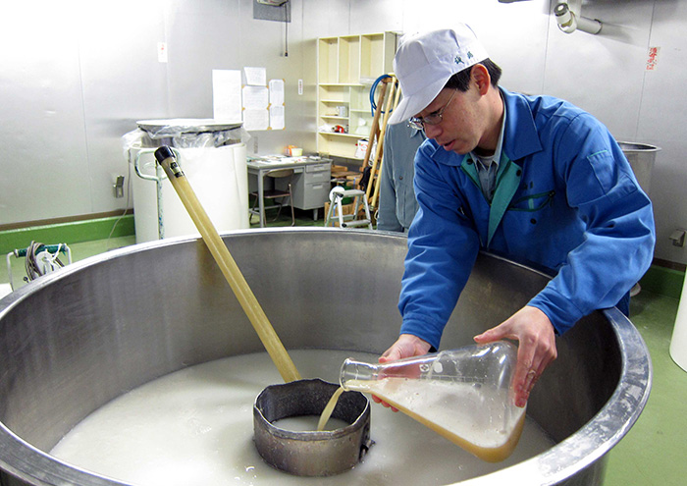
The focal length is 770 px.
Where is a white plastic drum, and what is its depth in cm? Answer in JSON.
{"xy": [206, 185], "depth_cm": 419.7}
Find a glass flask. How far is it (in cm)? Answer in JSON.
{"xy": [451, 394], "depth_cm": 140.2}
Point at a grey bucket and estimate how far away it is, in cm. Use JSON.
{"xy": [640, 161], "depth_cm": 344.2}
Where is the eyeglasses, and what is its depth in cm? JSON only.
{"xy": [430, 117], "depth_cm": 159.7}
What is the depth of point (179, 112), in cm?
517.6
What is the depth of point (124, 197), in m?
5.02
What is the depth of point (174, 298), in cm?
208.7
